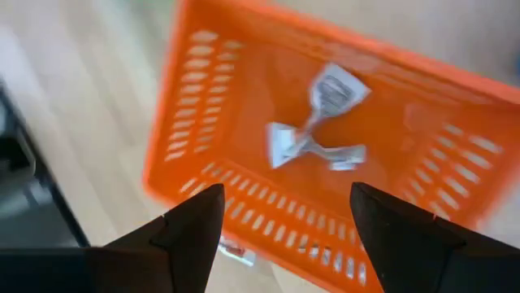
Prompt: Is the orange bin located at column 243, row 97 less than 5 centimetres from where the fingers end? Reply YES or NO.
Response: NO

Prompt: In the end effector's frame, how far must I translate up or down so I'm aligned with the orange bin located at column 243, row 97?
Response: up 2.6 centimetres

